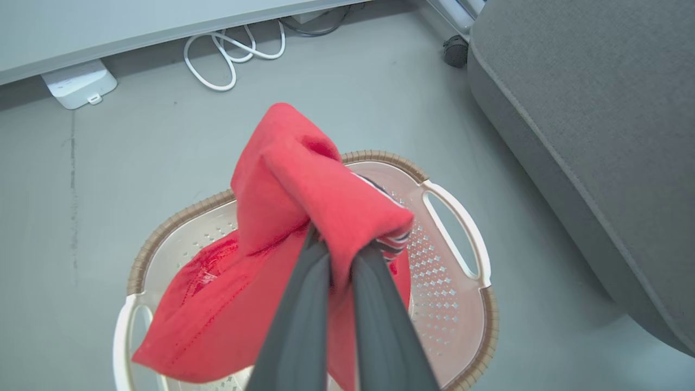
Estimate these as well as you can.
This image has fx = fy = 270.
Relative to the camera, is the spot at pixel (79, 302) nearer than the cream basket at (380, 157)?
Nope.
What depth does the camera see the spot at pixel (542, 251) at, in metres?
0.429 meters.
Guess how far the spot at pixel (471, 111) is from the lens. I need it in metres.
0.533 meters.
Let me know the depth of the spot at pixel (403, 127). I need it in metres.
0.497 meters.
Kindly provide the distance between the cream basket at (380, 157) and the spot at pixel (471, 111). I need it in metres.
0.353 meters.
